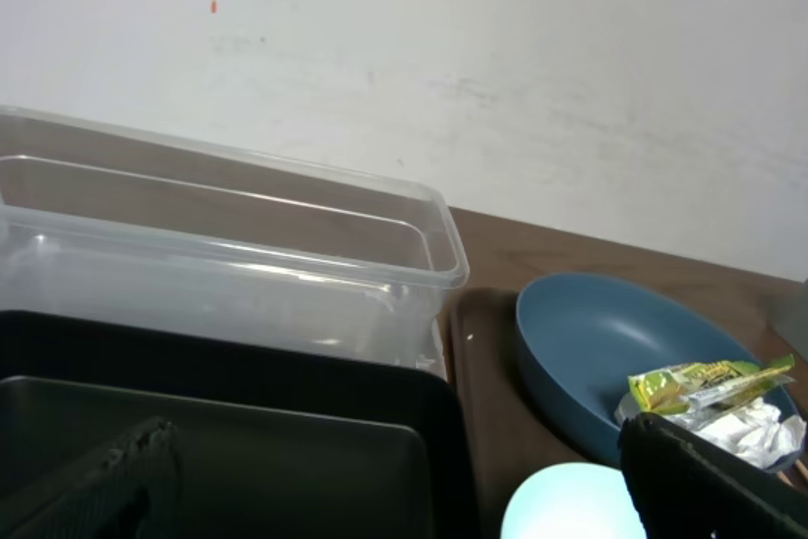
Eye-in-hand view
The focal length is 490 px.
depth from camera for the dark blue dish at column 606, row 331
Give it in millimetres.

428

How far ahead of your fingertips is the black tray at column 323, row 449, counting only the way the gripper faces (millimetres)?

134

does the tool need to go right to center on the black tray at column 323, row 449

no

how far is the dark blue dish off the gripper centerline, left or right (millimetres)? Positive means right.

183

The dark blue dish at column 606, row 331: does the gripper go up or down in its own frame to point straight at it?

down

